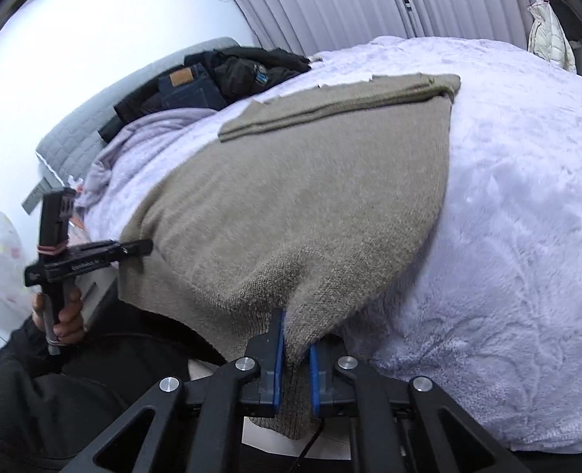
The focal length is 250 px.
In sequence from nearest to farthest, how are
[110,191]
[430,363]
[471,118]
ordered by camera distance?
[430,363] < [471,118] < [110,191]

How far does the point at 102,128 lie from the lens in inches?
31.60

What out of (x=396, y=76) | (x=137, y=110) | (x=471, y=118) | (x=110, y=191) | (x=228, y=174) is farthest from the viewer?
(x=137, y=110)

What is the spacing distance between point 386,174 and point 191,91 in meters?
0.95

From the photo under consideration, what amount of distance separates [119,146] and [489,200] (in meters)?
1.04

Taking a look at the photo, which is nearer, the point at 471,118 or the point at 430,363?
the point at 430,363

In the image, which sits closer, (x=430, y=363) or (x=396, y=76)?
(x=430, y=363)

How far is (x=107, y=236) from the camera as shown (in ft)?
1.53

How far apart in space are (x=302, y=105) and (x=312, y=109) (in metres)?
0.04

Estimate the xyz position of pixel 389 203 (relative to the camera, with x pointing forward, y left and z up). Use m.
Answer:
(0.132, -0.056, 0.019)

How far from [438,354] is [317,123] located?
0.939 feet

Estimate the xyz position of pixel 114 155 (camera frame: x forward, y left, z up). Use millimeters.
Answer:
(729, 667, 321)

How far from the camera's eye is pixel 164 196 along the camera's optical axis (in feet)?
1.07

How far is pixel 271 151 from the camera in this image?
27.5cm

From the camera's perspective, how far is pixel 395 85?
0.30 metres

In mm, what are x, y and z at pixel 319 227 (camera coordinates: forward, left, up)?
(142, -16, 5)

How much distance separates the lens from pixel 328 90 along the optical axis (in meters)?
0.40

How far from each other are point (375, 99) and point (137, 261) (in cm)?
34.9

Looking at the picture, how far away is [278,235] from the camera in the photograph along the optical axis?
0.16 m

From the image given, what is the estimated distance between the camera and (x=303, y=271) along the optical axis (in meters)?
0.12

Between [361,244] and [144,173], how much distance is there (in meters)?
0.68

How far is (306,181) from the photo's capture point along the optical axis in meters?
0.19

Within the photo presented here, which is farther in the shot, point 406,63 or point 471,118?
point 406,63
